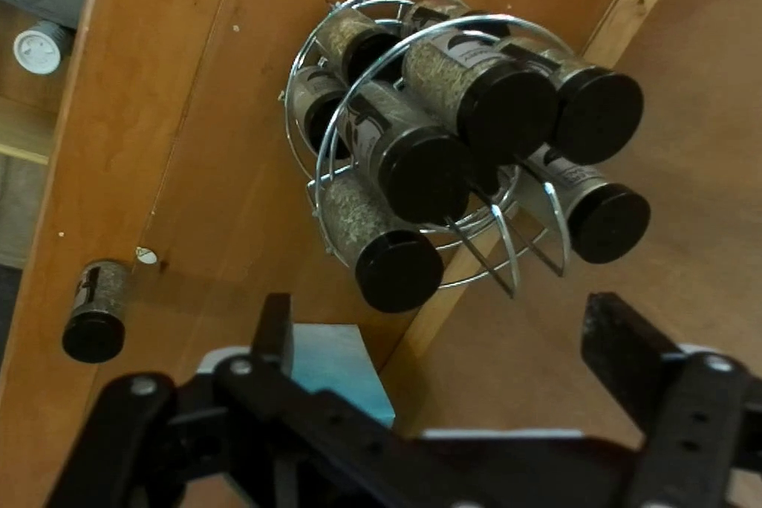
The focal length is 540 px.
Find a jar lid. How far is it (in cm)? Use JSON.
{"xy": [399, 265], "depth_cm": 25.7}
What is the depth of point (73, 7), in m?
0.537
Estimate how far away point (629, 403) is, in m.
0.136
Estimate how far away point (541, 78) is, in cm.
22.6
